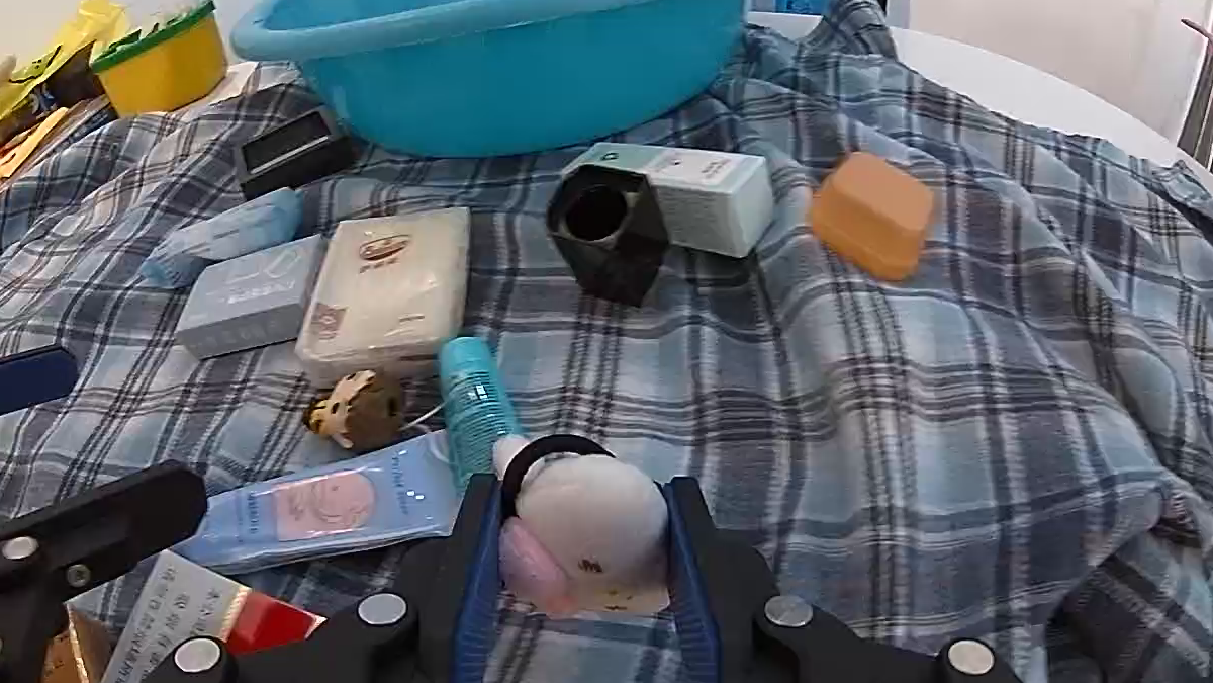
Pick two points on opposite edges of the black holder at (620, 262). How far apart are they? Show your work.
Physical size ≈ 4.2 cm
Opposite edges: (547, 220), (667, 246)
Size in the image = sqrt((667 - 547)^2 + (246 - 220)^2) = 123 px
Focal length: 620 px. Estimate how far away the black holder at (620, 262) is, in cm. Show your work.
Depth = focal length * physical size / size in the image = 620 * 4.2 / 123 = 21.2 cm
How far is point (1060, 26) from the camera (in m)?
1.037
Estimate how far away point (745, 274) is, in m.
0.218
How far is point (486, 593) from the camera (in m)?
0.088
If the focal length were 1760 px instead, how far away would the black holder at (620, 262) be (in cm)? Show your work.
Depth = focal length * physical size / size in the image = 1760 * 4.2 / 123 = 60.1 cm
